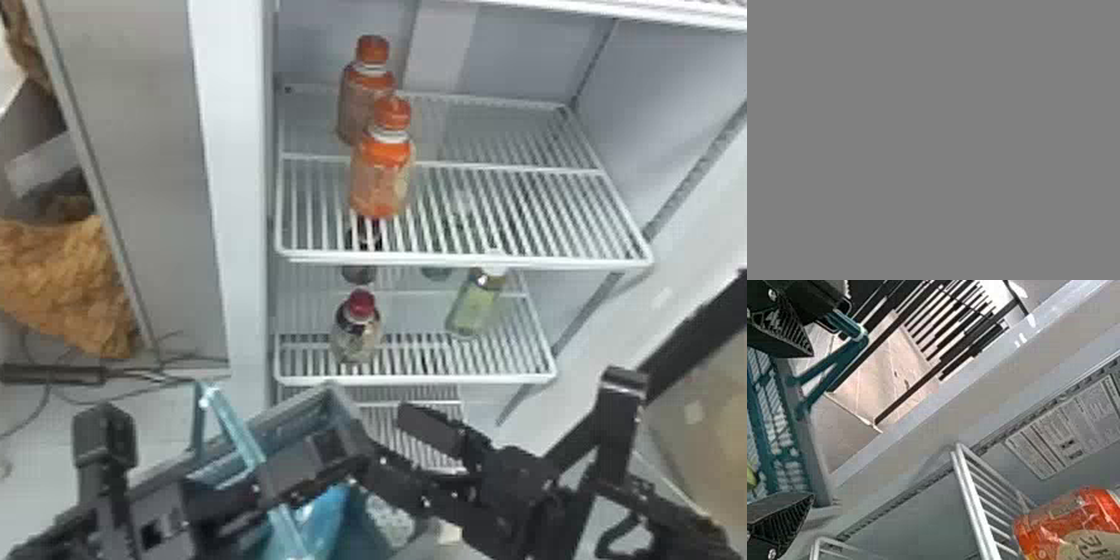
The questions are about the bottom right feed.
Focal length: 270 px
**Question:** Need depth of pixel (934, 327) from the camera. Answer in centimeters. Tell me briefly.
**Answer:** Pixel (934, 327) appears at a camera distance of 388.7 cm.

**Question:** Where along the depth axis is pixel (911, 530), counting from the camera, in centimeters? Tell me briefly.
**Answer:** In this image, the depth of pixel (911, 530) is roughly 48.6 cm.

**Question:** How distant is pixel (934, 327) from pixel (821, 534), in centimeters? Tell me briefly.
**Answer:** Measured in 3D, the distance from pixel (821, 534) to pixel (934, 327) is 376.4 cm.

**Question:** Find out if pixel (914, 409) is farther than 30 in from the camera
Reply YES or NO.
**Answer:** NO

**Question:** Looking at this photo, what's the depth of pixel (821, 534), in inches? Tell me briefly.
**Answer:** From the lens, pixel (821, 534) is about 17.3 in away.

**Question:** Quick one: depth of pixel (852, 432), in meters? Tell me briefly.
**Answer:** Seen from the camera, pixel (852, 432) lies at a depth of 1.227 m.

